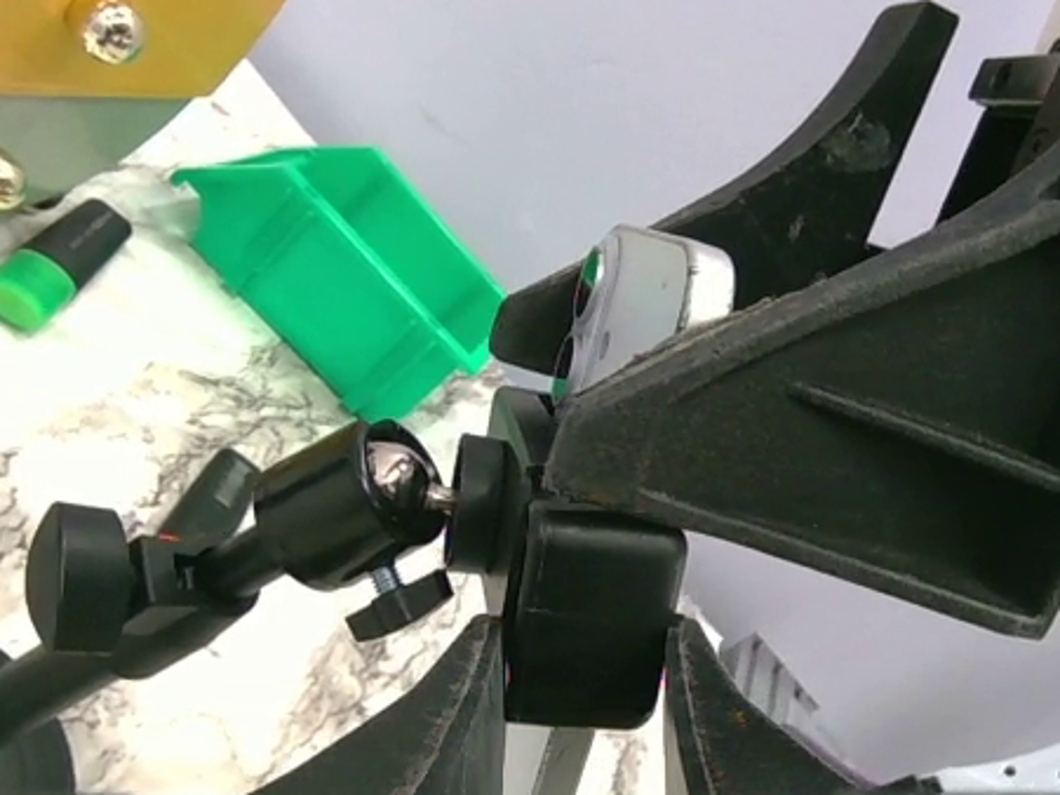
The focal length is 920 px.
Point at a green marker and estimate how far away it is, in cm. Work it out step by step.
Location: (43, 276)
Edges: (32, 238), (79, 290)
Apparent size = √((79 − 32)² + (290 − 238)²) = 70 px
Real size ≈ 2.8 cm
Distance = focal length × real size ÷ apparent size = 920 × 2.8 ÷ 70 = 36.8 cm
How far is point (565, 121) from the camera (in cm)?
67.8
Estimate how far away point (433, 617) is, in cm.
49.2
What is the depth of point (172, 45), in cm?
35.5
